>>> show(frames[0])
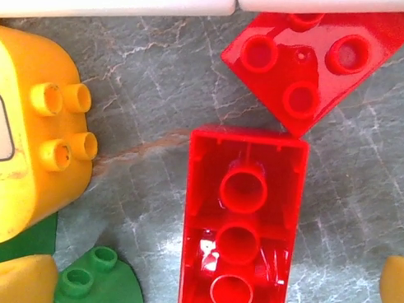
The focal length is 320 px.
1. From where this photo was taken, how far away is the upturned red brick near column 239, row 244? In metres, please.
0.087 meters
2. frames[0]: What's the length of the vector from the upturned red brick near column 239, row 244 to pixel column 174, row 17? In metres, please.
0.074 meters
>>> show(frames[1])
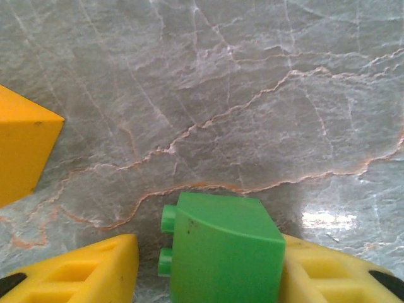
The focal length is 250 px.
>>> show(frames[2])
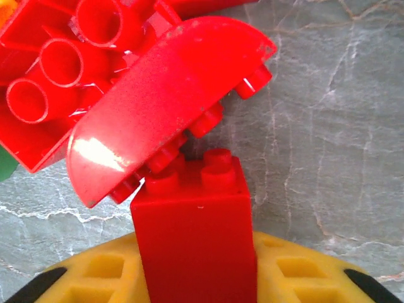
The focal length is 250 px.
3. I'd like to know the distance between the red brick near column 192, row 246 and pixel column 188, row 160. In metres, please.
0.035 meters
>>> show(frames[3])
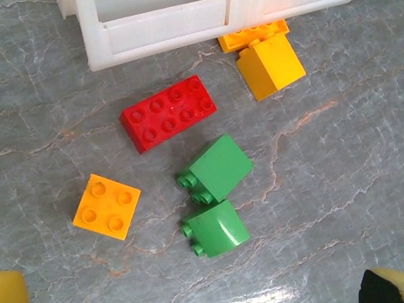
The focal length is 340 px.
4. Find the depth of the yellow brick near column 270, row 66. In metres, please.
0.265 meters
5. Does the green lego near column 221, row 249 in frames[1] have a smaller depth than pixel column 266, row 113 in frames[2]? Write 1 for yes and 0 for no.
1
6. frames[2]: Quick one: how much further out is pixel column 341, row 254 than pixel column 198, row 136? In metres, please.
0.039 meters
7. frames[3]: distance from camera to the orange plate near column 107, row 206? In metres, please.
0.199 meters
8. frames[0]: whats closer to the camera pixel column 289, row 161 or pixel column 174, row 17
pixel column 289, row 161
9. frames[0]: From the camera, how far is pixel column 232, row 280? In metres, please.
0.092 meters
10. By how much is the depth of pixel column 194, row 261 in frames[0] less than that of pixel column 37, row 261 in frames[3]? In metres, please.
0.119 meters
